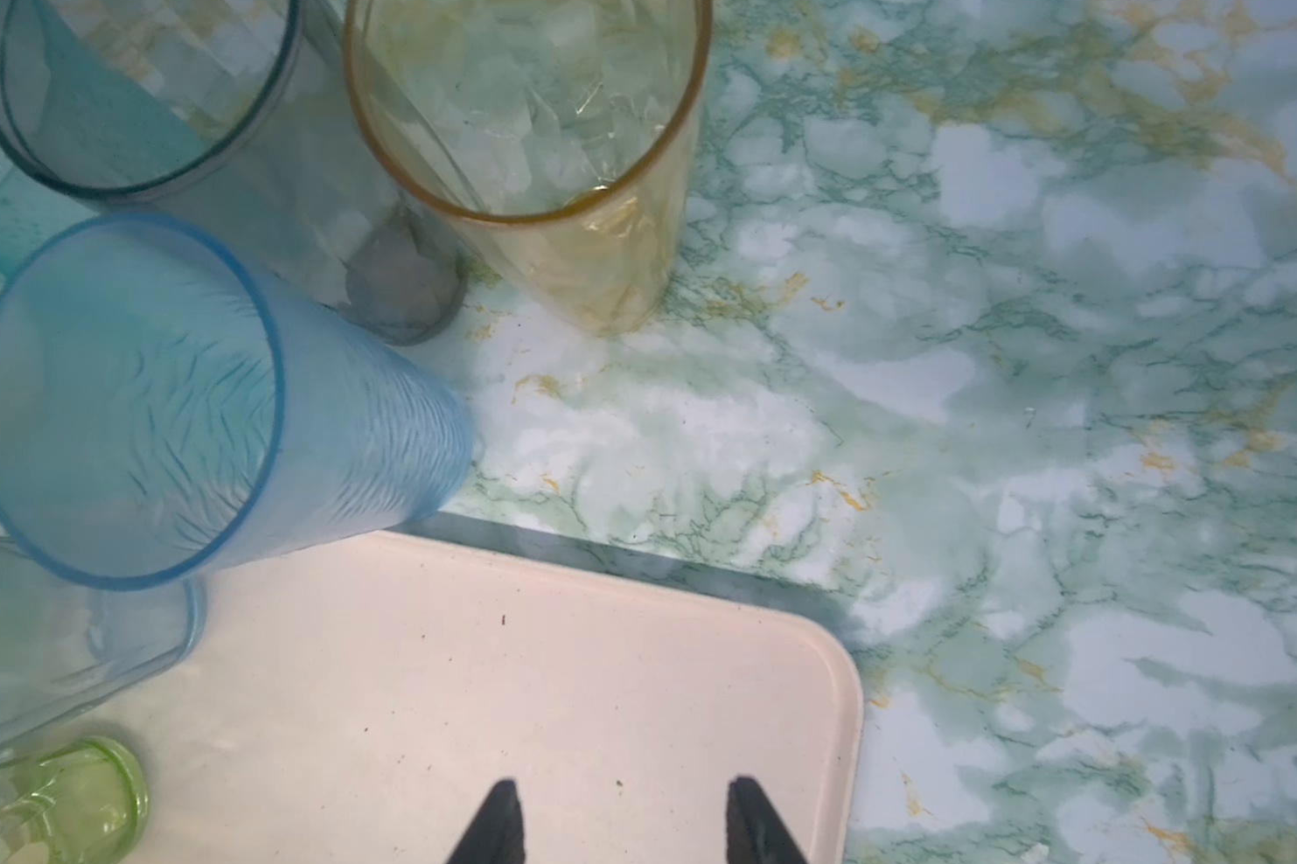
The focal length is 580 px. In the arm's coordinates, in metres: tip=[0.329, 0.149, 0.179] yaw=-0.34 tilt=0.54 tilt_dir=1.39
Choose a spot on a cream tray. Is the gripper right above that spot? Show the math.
Cream tray: at (463, 694)
Where the gripper would land: (649, 624)
Offset right in the picture ≈ -0.085 m
Offset up in the picture ≈ -0.032 m
Picture right, in the arm's axes = (cos(yaw), sin(yaw)) = (cos(-0.34), sin(-0.34)) = (0.943, -0.333)
Picture up, in the arm's axes = (-sin(yaw), cos(yaw)) = (0.333, 0.943)
Move = offset right * picture right + offset up * picture up = -0.085 * (0.943, -0.333) + (-0.032) * (0.333, 0.943) = (-0.091, -0.002) m
New position = tip + move = (0.329, 0.149) + (-0.091, -0.002) = (0.238, 0.147) m
Distance to move = sqrt((-0.091)^2 + (-0.002)^2) = 0.091 m
Lined up (within 0.02 m)? 0.091 >= 0.02, so no
